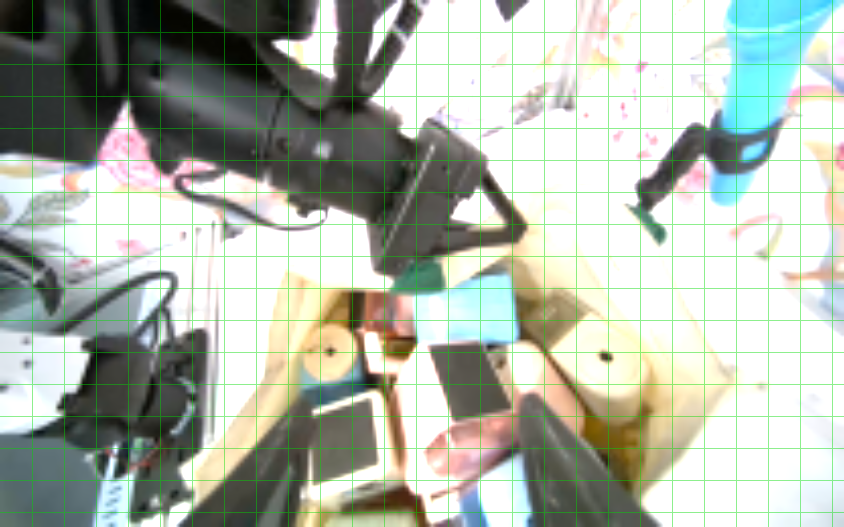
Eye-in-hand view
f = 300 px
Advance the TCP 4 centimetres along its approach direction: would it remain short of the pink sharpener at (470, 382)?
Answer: yes
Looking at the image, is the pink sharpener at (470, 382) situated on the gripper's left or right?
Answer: right
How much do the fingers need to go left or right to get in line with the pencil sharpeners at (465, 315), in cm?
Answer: 3.7 to the right
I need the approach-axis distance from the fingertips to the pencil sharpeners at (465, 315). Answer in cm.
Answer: 10.8
